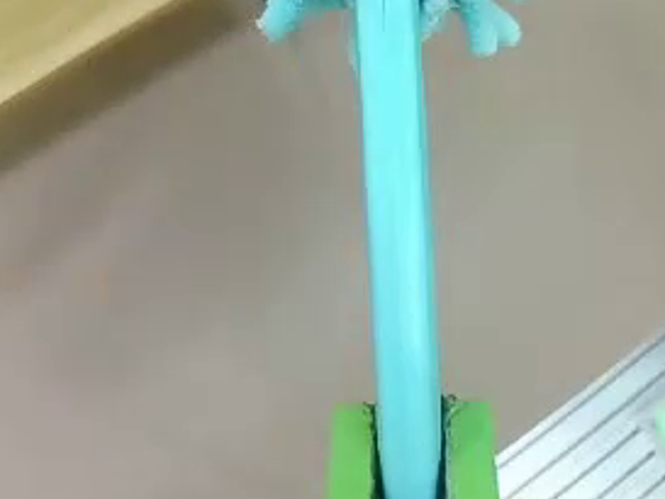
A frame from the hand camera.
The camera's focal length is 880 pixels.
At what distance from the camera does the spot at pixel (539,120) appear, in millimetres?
about 737 mm
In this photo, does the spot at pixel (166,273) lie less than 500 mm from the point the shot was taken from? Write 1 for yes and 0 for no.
0
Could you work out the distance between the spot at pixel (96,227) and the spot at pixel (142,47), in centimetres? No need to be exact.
about 15 cm
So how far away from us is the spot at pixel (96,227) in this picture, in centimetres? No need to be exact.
about 68 cm
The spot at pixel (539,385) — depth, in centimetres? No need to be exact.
about 71 cm
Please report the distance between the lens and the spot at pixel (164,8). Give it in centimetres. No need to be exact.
about 55 cm
